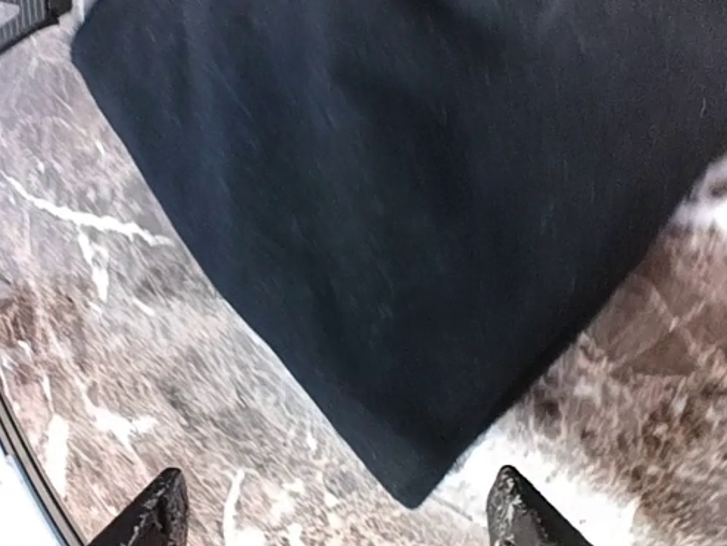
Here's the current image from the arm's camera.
Estimate the distance from the fingertips to the black cloth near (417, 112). Answer in inches.
Answer: I estimate 3.7 inches.
